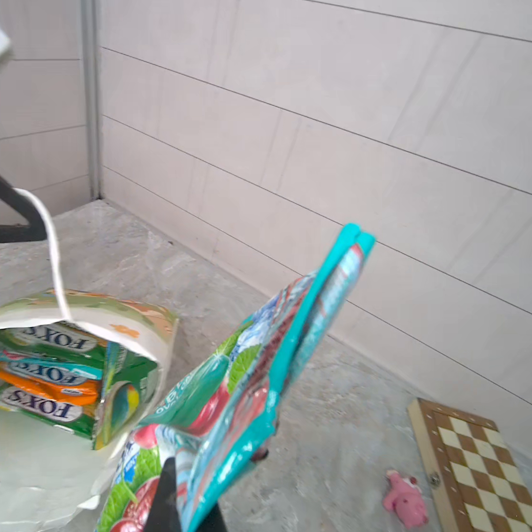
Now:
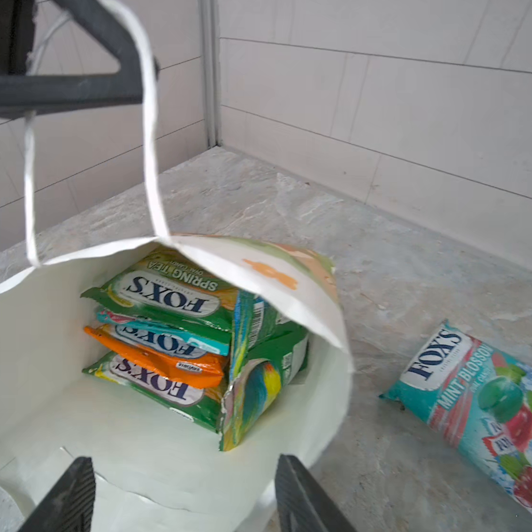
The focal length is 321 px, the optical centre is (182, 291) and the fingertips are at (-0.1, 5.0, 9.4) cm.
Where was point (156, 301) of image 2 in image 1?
[47, 341]
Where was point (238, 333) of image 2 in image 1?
[109, 361]
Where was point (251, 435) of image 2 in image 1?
[116, 437]
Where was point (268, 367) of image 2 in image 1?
[130, 387]
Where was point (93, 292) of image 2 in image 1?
out of view
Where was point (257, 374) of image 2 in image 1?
[122, 392]
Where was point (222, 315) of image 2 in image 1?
[98, 350]
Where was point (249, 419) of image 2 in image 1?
[115, 425]
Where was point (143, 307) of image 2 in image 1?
[36, 345]
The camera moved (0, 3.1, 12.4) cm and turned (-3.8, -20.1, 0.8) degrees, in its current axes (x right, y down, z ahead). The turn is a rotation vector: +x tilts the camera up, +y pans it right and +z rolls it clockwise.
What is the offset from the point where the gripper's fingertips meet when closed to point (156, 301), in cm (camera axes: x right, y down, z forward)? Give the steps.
Match in image 1: (47, 341)
Lens distortion: small, but non-square pixels can throw off triangulation
Depth by eye ≈ 29.0 cm
Right of the camera = (x - centre x) × depth / focal length = (156 - 182) × 29.0 / 321 = -2.3 cm
Down from the camera = (y - centre y) × depth / focal length = (301 - 291) × 29.0 / 321 = 0.9 cm
Offset = (right, down, depth) - fingertips = (-2.3, 0.9, 29.0) - (-0.1, 5.0, 9.4) = (-2.2, -4.1, 19.6) cm
Between the fingers? no
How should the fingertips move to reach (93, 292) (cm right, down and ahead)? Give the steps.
Match in image 1: out of view, so can't triangulate
Depth by eye ≈ 28.8 cm
Right of the camera = (x - centre x) × depth / focal length = (93 - 182) × 28.8 / 321 = -8.0 cm
Down from the camera = (y - centre y) × depth / focal length = (292 - 291) × 28.8 / 321 = 0.1 cm
Offset = (right, down, depth) - fingertips = (-8.0, 0.1, 28.8) - (-0.1, 5.0, 9.4) = (-7.9, -4.9, 19.4) cm
Between the fingers? no
